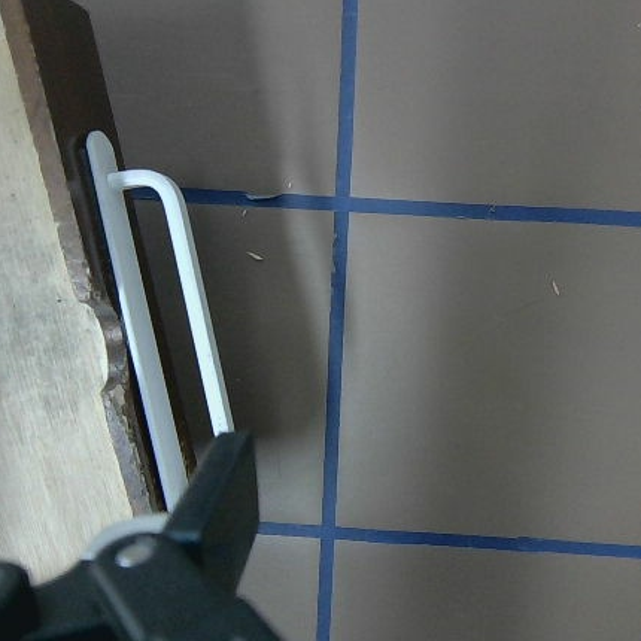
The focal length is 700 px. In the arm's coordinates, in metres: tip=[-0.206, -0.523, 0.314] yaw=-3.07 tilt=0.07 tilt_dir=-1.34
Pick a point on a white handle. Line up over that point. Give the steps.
White handle: at (111, 182)
Spot straight below the gripper: (446, 274)
Error right in the picture ≈ -0.156 m
Error up in the picture ≈ 0.062 m
Picture right, in the arm's axes = (cos(yaw), sin(yaw)) = (cos(-3.07), sin(-3.07)) = (-0.997, -0.072)
Picture up, in the arm's axes = (-sin(yaw), cos(yaw)) = (0.072, -0.997)
Move = error right × picture right + error up × picture up = -0.156 × (-0.997, -0.072) + 0.062 × (0.072, -0.997) = (0.160, -0.051) m
Target = tip + move = (-0.206, -0.523) + (0.160, -0.051) = (-0.046, -0.574) m
Length of the move = √(0.160² + (-0.051)²) = 0.168 m
Already lined up (within 0.02 m)? 0.168 ≥ 0.02, so no
